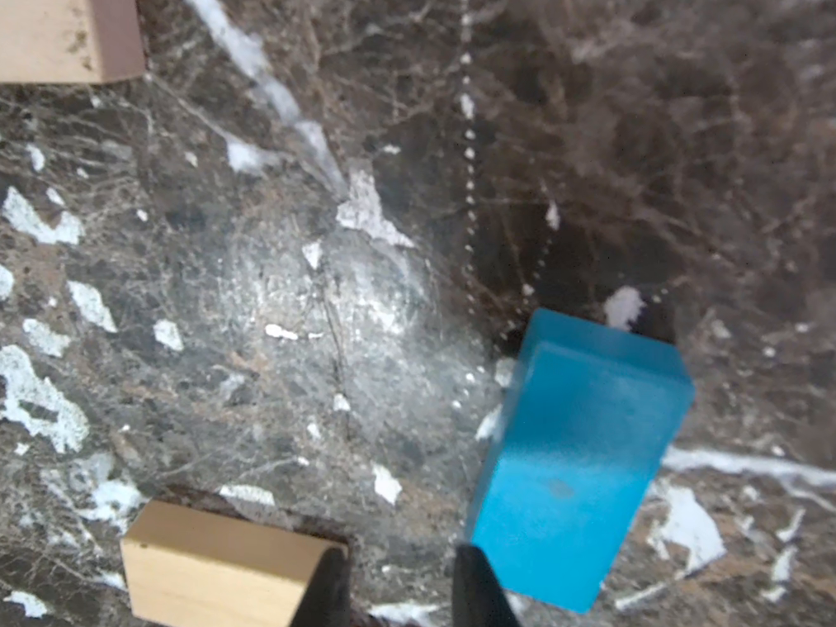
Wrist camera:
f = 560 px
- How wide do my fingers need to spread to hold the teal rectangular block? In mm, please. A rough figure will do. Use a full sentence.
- A gripper closing on the teal rectangular block needs an opening of about 31 mm.
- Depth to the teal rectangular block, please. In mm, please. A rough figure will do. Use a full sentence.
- In camera coordinates, the teal rectangular block has a depth of 105 mm.
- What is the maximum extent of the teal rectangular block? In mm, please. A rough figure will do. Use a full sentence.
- The overall length of the teal rectangular block works out to 61 mm.
